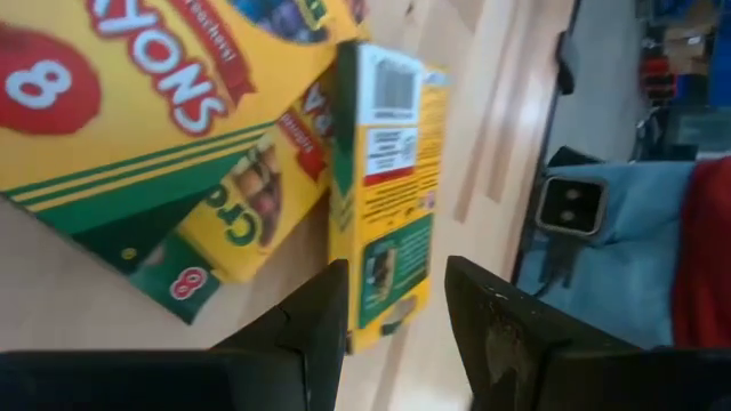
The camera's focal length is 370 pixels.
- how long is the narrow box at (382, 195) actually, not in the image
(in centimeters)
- 11.5 centimeters
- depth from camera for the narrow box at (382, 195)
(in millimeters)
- 142 millimeters
